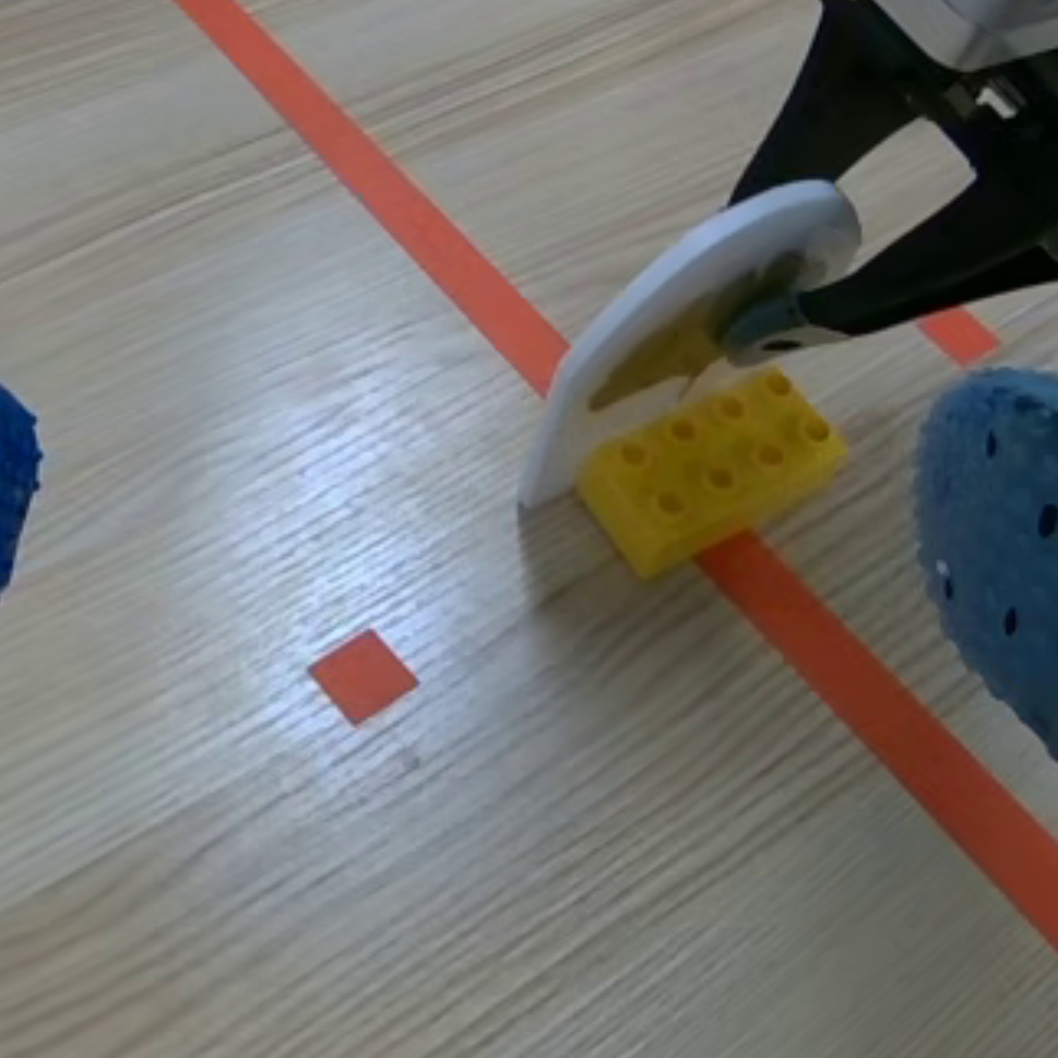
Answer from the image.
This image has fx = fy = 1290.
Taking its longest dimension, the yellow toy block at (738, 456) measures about 7 centimeters.
